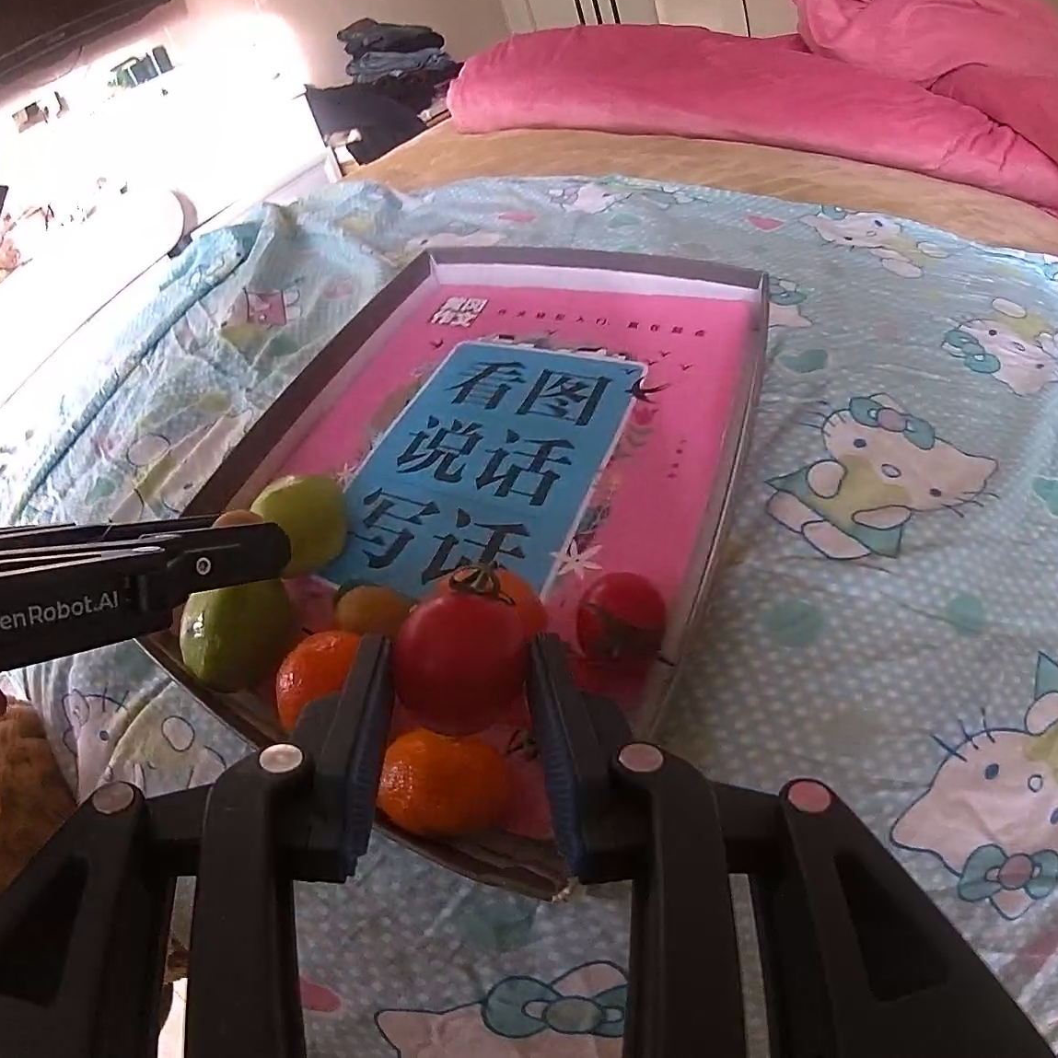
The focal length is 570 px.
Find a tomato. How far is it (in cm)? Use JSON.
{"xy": [620, 615], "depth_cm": 16.3}
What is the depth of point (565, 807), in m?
0.075
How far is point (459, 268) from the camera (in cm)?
35.7
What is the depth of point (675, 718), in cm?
17.0
